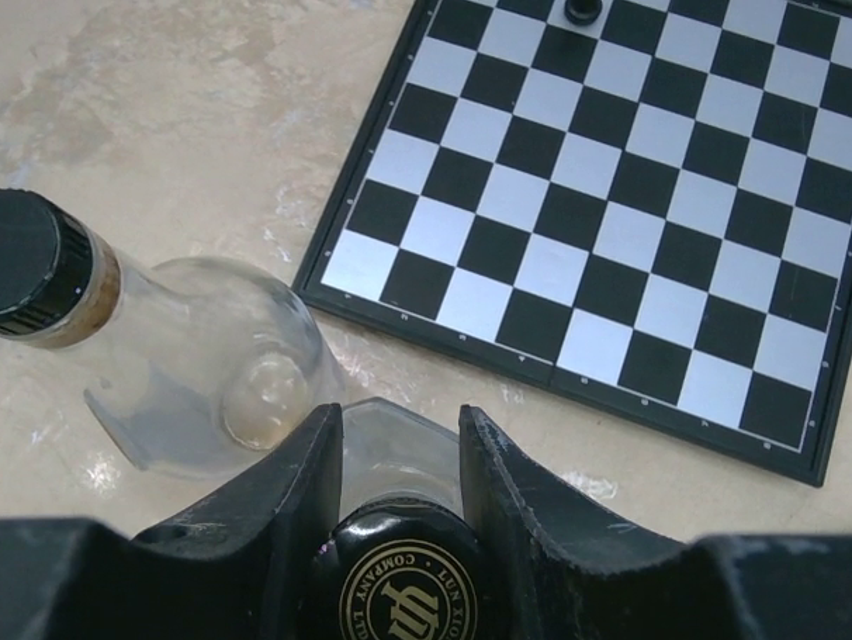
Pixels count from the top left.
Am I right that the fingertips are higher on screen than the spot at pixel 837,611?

yes

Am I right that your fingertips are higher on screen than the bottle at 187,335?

no

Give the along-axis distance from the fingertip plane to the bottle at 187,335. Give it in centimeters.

4.2 centimeters

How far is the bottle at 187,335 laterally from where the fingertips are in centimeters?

6.2 centimeters to the left

